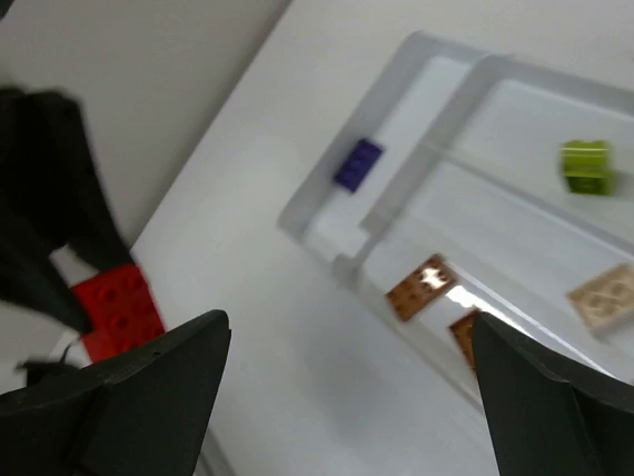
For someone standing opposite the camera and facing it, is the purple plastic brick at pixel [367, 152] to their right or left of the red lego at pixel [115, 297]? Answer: left
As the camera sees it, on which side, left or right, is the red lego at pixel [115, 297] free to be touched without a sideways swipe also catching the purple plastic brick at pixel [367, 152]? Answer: left
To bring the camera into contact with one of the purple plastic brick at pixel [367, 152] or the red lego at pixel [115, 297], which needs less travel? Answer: the red lego
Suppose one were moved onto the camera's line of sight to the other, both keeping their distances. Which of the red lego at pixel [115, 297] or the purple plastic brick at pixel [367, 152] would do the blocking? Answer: the red lego
